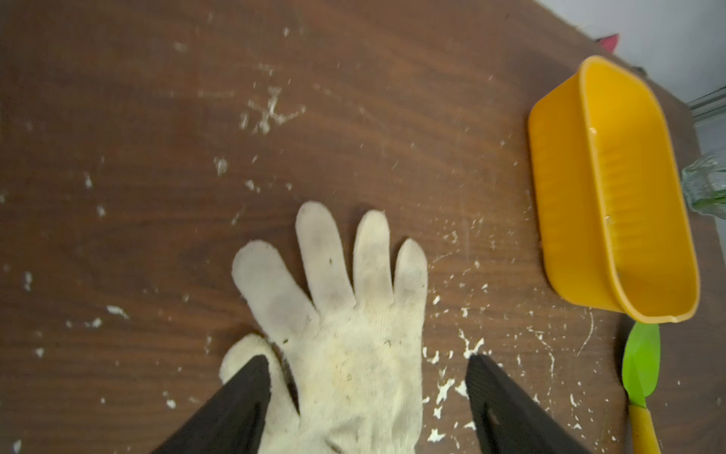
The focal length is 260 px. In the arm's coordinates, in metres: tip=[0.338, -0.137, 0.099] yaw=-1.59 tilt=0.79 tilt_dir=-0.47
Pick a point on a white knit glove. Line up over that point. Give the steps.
White knit glove: at (354, 314)
Where the gripper would land: (317, 333)
Error right in the picture ~ 0.025 m
Error up in the picture ~ 0.010 m
Picture right, in the arm's axes = (cos(yaw), sin(yaw)) = (cos(-1.59), sin(-1.59)) = (-0.019, -1.000)
Picture up, in the arm's axes = (-sin(yaw), cos(yaw)) = (1.000, -0.019)
Move = error right * picture right + error up * picture up = 0.025 * (-0.019, -1.000) + 0.010 * (1.000, -0.019) = (0.010, -0.025) m
New position = tip + move = (0.338, -0.137) + (0.010, -0.025) = (0.348, -0.162) m
Length of the move = sqrt(0.010**2 + (-0.025)**2) = 0.027 m
Lined up before the move (within 0.02 m)? 0.027 >= 0.02, so no
